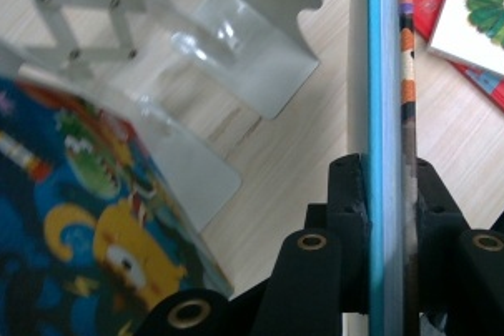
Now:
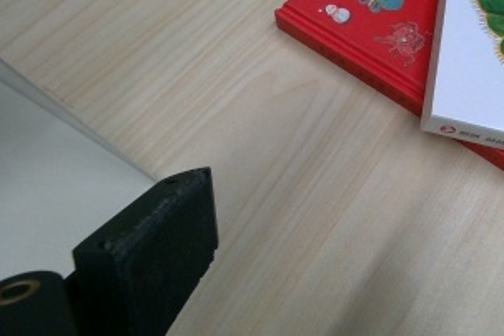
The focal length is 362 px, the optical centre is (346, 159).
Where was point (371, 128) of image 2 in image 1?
hidden
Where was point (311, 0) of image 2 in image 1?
out of view
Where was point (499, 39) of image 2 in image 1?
[469, 12]
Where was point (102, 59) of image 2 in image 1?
out of view
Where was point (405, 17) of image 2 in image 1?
out of view
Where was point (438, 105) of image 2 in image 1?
[434, 42]
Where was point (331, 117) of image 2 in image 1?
hidden
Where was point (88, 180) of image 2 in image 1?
[290, 56]
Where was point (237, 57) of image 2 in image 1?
[348, 4]
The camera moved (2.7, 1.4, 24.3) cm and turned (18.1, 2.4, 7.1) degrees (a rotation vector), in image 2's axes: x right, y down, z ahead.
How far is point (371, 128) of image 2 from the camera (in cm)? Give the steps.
In image 1: hidden, so can't triangulate
Estimated depth: about 17.4 cm
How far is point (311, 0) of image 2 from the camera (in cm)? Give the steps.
In image 1: out of view, so can't triangulate
Estimated depth: about 18.7 cm
